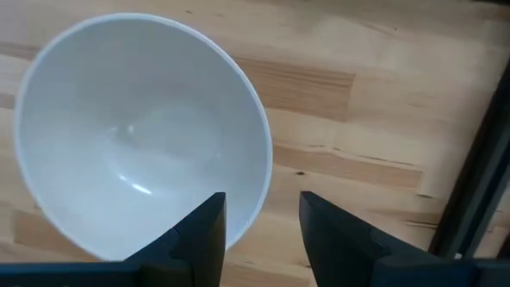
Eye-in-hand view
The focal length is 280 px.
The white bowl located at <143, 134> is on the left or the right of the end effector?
left
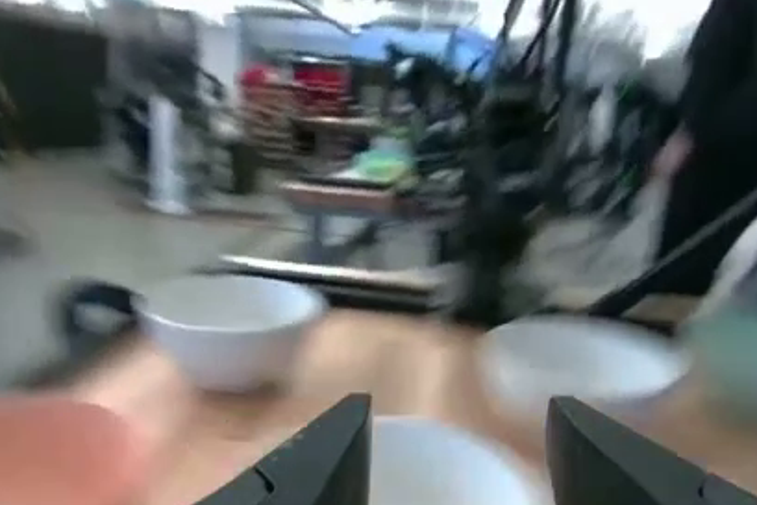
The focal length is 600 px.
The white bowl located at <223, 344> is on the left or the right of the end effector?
left
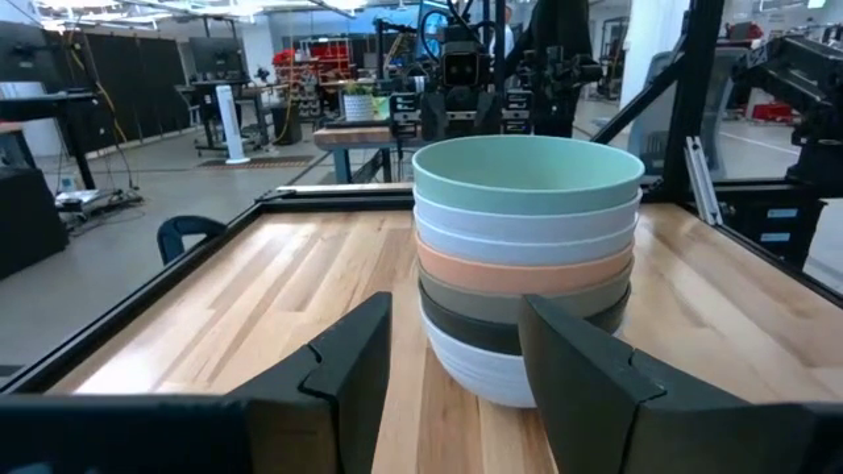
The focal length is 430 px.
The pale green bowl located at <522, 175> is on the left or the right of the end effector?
right
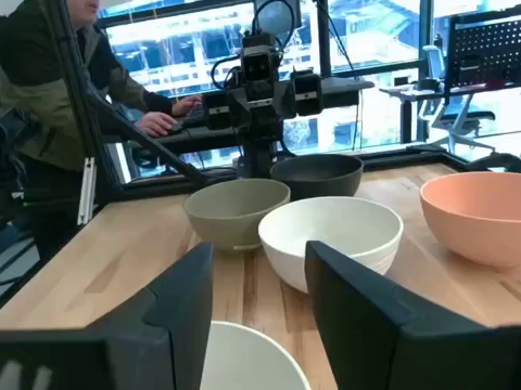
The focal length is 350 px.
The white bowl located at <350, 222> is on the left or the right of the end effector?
right
